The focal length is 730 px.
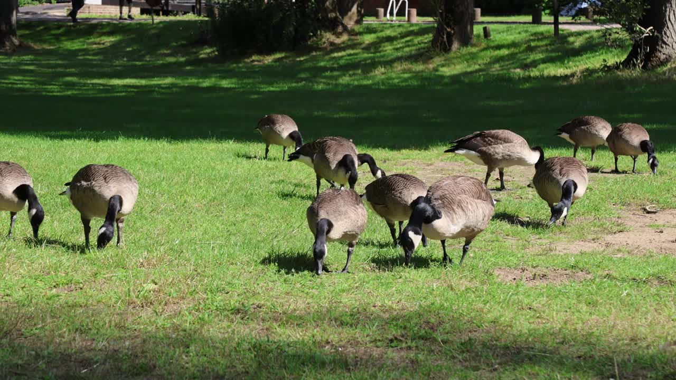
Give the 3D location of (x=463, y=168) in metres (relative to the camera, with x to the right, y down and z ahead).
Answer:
(2.56, -0.43, 14.76)

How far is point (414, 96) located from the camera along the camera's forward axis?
26.9 meters

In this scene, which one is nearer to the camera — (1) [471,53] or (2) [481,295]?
(2) [481,295]

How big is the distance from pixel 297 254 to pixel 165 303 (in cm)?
194

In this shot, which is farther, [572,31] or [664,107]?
[572,31]

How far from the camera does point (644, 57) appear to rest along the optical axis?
1028 inches

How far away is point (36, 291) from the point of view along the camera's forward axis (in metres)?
6.58

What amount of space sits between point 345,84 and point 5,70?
57.0ft

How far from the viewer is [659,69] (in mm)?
25578

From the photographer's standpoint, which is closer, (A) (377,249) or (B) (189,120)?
(A) (377,249)

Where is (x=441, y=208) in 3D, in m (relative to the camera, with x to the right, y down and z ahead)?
(1.04, 0.19, 7.28)

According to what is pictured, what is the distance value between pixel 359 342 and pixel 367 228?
4140mm

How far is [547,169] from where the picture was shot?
10305 millimetres

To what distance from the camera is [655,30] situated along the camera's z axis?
2567 cm

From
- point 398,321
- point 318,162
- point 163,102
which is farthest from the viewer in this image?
point 163,102

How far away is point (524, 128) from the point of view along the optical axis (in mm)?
19547

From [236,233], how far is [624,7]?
67.0 ft

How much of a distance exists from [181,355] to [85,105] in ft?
68.1

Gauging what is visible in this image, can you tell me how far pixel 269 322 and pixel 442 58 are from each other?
28.3 meters

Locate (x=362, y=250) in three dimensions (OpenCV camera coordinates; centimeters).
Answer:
(29, 71, 846)

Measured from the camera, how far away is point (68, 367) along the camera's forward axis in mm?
5152

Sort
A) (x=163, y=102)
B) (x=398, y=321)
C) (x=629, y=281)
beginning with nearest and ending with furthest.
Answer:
1. (x=398, y=321)
2. (x=629, y=281)
3. (x=163, y=102)

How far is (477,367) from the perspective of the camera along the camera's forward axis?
17.3 ft
